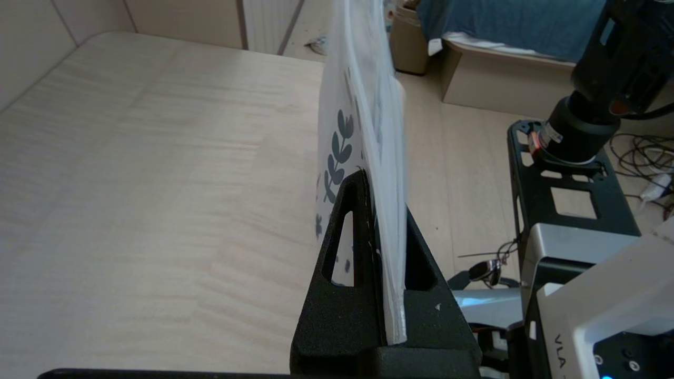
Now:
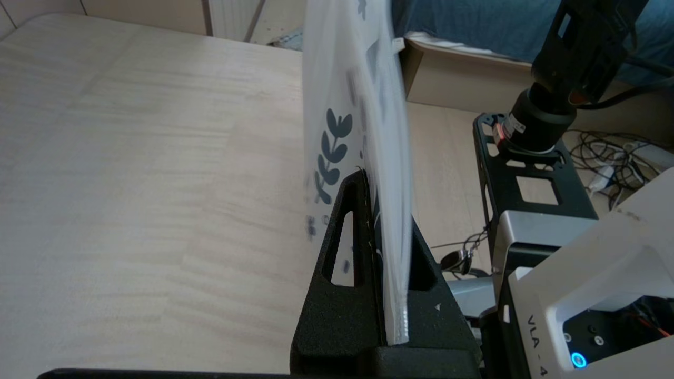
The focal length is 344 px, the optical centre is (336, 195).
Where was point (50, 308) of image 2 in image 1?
[97, 304]
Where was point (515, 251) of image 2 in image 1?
[546, 266]
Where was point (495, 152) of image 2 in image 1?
[529, 162]
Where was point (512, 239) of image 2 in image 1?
[542, 253]
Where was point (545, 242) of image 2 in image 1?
[579, 259]
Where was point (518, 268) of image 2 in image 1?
[547, 284]
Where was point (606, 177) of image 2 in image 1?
[662, 186]
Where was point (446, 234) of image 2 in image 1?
[479, 241]
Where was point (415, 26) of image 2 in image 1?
[453, 27]
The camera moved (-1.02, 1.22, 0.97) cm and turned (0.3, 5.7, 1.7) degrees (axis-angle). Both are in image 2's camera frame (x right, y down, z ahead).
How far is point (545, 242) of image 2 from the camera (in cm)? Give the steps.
In image 1: (579, 259)
Lens distortion: small
Without the rotation = (579, 259) rotated by (-0.3, -5.7, -1.7) degrees = (533, 251)
Parallax in x = 533 − 545 = -12 px
Pixels from centre = 533 − 336 = 197 px
Depth = (focal length × move right − pixels from centre × move ahead) ÷ parallax = (344 × (-1.02) − 197 × 0.97) ÷ (-12) = (-350.88 − 191.09) ÷ (-12) = -541.97 ÷ (-12) = 45.2 cm
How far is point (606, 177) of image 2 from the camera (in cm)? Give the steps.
In image 1: (662, 186)
Lens distortion: small
Without the rotation = (662, 186) rotated by (-0.3, -5.7, -1.7) degrees = (602, 180)
Parallax in x = 602 − 606 = -4 px, too small to triangulate
Depth ≈ 143.9 cm
